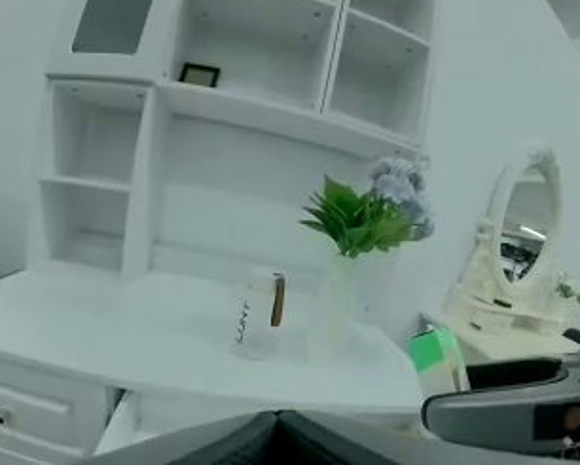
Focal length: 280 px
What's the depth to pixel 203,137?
0.886 metres
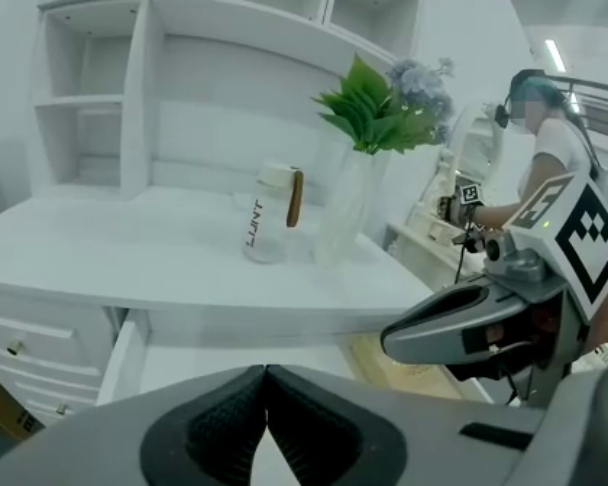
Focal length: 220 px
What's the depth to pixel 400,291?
0.426 metres
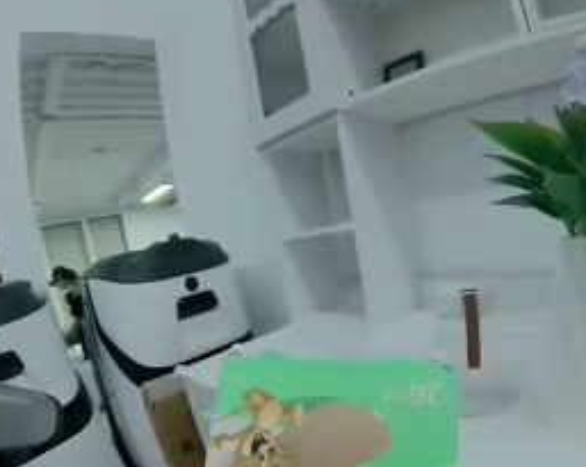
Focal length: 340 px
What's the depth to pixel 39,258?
1.471 metres
